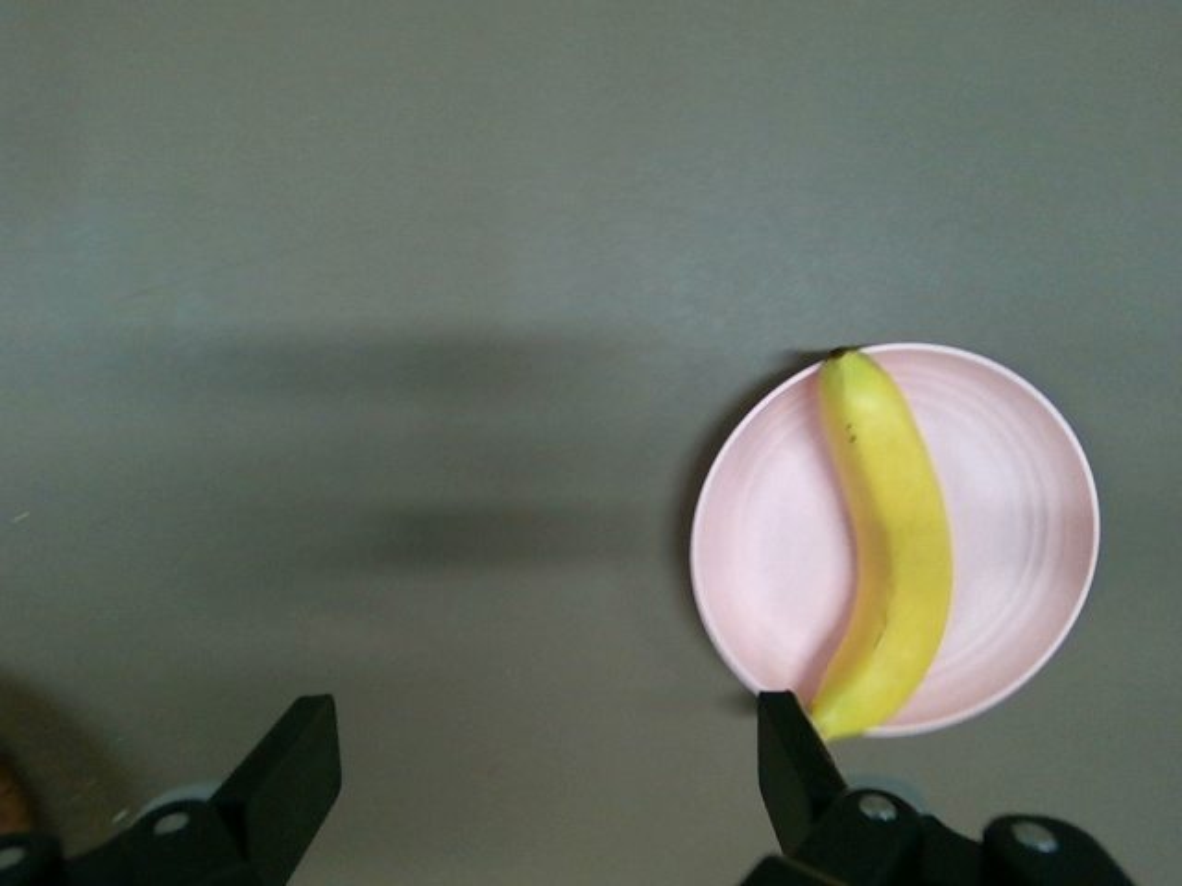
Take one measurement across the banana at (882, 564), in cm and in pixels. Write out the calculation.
True size ~ 16.8 cm
Edge pixels: (878, 724), (888, 375)
Size in pixels = sqrt((888 - 878)**2 + (724 - 375)**2) = 349 px
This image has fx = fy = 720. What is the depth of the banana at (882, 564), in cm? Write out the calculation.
Distance = focal length * true size / size in pixels = 720 * 16.8 / 349 = 34.7 cm
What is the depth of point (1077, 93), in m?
0.334
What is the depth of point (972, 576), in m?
0.365
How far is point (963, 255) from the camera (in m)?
0.347
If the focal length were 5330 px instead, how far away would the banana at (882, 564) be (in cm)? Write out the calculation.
Distance = focal length * true size / size in pixels = 5330 * 16.8 / 349 = 256.6 cm
